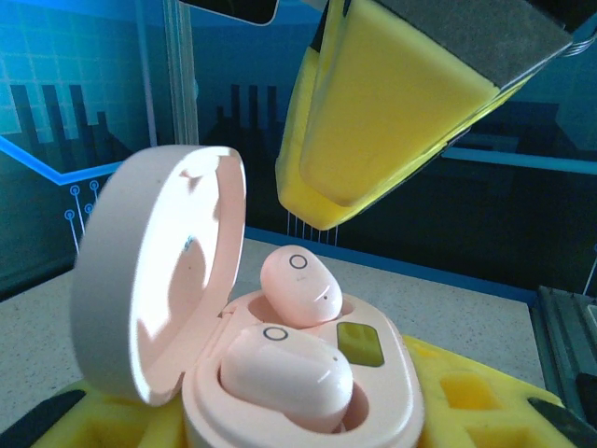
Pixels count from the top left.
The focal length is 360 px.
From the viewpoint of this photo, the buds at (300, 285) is 8.7 centimetres away.
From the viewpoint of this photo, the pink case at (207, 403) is 5.4 centimetres away.
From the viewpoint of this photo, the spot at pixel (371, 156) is 7.5 centimetres away.
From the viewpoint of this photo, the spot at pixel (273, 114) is 71.9 centimetres away.
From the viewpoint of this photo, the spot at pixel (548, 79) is 51.6 centimetres away.
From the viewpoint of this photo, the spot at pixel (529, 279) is 60.9 centimetres away.
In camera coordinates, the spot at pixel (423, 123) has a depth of 7.2 centimetres.
